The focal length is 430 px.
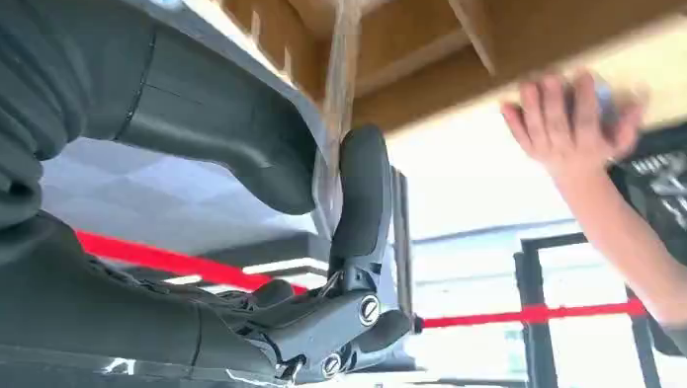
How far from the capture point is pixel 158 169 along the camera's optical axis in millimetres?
2342

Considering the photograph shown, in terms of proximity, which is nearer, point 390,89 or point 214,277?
point 390,89

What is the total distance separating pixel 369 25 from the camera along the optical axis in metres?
0.271

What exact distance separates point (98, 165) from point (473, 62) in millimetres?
2517

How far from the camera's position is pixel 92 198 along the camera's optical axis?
108.89 inches

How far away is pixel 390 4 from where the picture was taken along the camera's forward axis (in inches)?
10.20

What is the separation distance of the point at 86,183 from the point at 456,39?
281.0cm

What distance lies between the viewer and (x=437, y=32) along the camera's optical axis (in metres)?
0.248

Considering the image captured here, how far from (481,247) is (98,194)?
8.884 ft

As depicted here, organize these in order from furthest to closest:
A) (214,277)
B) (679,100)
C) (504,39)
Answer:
1. (214,277)
2. (679,100)
3. (504,39)

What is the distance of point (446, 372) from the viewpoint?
11.560 ft

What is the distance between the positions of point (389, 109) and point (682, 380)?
11.289ft

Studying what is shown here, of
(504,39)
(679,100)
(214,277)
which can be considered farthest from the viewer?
(214,277)

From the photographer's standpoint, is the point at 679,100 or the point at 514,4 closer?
the point at 514,4

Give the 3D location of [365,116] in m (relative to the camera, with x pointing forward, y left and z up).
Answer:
(0.271, -0.014, 0.049)

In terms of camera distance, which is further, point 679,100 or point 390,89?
point 679,100

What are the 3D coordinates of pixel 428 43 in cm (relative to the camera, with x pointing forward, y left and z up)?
(25.0, -4.9, 8.7)

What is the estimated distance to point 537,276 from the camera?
3238mm

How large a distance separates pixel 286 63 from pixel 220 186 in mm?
2424

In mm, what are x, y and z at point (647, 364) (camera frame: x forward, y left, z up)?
(2773, -2011, -1131)

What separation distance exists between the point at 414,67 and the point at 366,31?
4.3 centimetres

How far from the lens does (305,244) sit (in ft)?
11.206

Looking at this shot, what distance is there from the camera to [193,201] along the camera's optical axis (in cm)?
279.9
